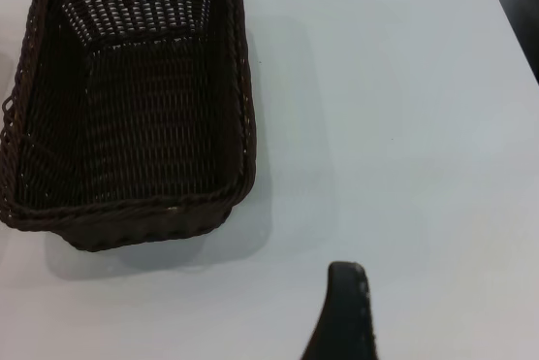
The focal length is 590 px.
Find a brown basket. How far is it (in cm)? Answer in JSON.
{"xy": [127, 148], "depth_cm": 55.8}
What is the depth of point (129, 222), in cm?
44.5
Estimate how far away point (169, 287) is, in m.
0.49
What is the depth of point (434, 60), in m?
0.61
